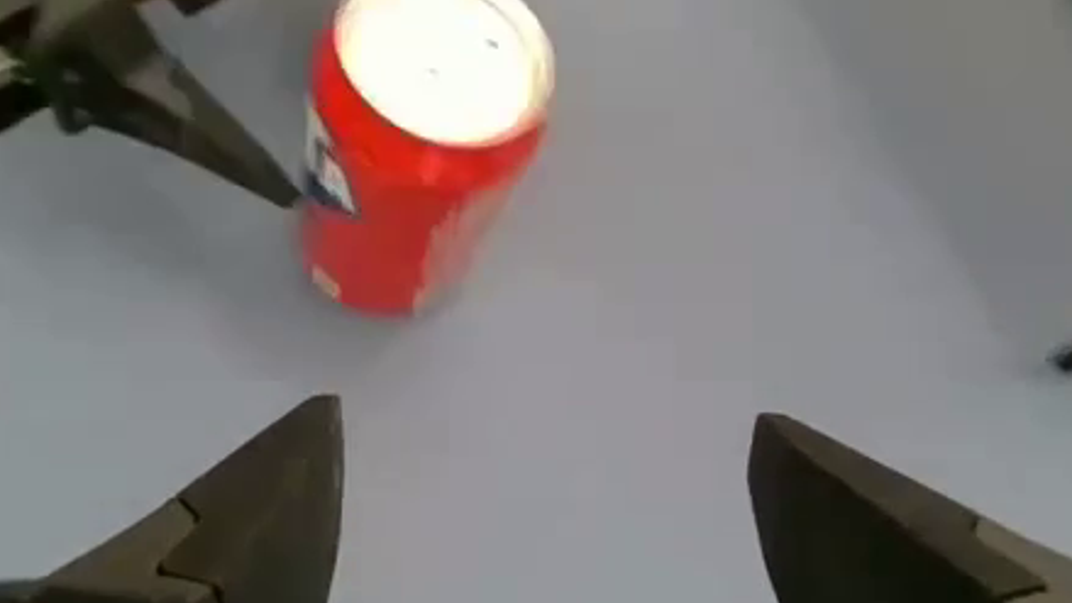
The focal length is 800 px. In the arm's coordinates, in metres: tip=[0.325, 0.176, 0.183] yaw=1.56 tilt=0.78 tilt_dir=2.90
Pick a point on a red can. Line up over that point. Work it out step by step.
Red can: at (433, 84)
Spot straight below the gripper: (398, 567)
Gap right in the image ≈ -0.013 m, ignoring height (the point only appears right of the landing spot because of the viewpoint)
Gap up in the image ≈ 0.094 m
Image right, in the arm's axes = (cos(yaw), sin(yaw)) = (cos(1.56), sin(1.56)) = (0.011, 1.000)
Image up, in the arm's axes = (-sin(yaw), cos(yaw)) = (-1.000, 0.011)
Move = gap right × image right + gap up × image up = -0.013 × (0.011, 1.000) + 0.094 × (-1.000, 0.011) = (-0.094, -0.012) m
Goal = tip + move = (0.325, 0.176) + (-0.094, -0.012) = (0.231, 0.164) m
Distance to move = √((-0.094)² + (-0.012)²) = 0.095 m
Lined up before moving (within 0.02 m)? 0.095 ≥ 0.02, so no
